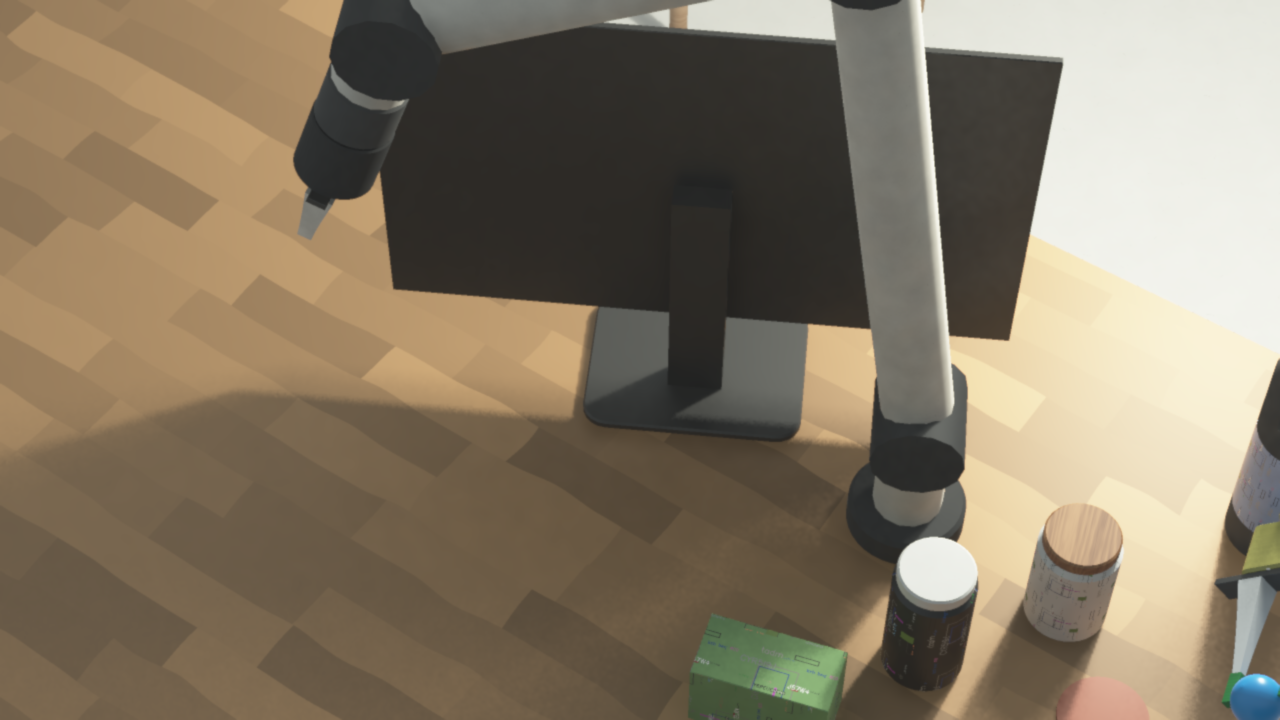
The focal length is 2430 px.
Query: Compare the jar located at x=929, y=614 with the ball located at x=1255, y=698: which one is closer to the camera?
Result: The ball
Query: Tell me how far into the scene the box located at x=763, y=675 sits, measured from the camera.
Result: 216 centimeters
Query: Depth reading at the spot at pixel x=826, y=28?
Result: 377 centimeters
Query: How far is the monitor located at x=699, y=205 from where the picture was taken?
Result: 224 centimeters
Query: From this vantage point, how far off is the spot at pixel x=688, y=323?
Result: 238 centimeters
Query: The spot at pixel x=788, y=697 closer than 100 centimeters to the lens? Write 1 for yes and 0 for no.
Result: 0
Query: I want to know how far the spot at pixel x=959, y=567 is from the camera.
Result: 215 centimeters
Query: Work out how far the spot at pixel x=822, y=281 is from the camera's viewpoint.
Result: 235 centimeters
